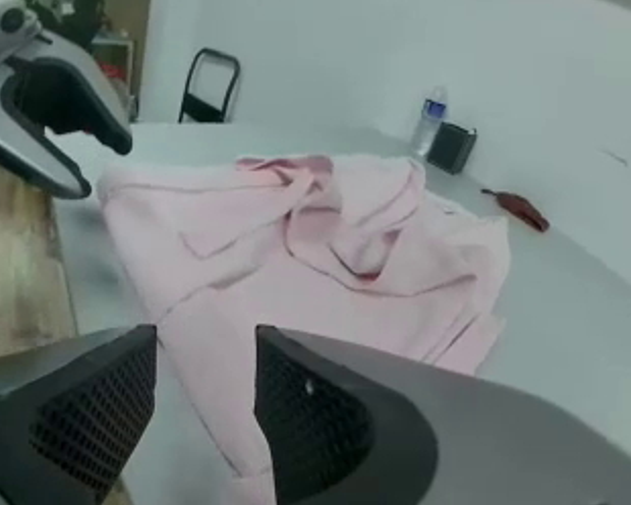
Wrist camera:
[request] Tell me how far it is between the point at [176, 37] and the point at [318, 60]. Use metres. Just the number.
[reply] 1.208
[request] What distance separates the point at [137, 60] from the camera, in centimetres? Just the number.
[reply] 229.8
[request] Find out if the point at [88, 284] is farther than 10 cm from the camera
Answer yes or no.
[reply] yes
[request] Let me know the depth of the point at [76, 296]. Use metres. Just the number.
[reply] 0.183
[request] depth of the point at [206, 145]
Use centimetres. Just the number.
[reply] 47.0
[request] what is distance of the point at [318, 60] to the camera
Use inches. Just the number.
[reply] 42.4
